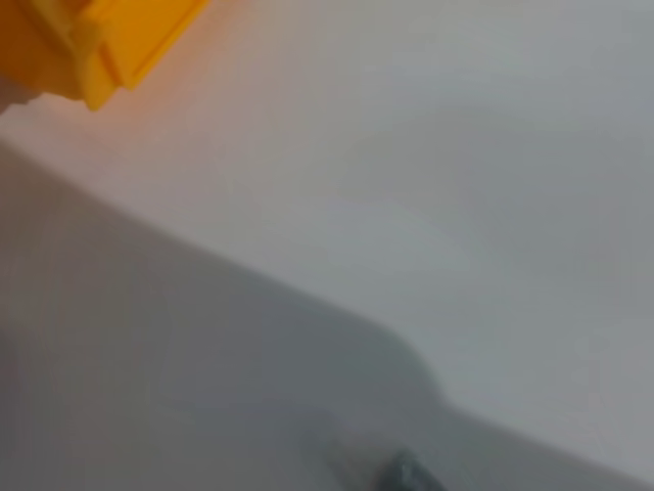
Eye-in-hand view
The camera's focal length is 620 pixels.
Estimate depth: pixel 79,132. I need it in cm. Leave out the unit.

23.9

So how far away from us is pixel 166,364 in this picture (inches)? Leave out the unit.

8.0

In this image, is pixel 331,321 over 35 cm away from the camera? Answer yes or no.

no

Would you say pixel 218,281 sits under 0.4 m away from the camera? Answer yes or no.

yes

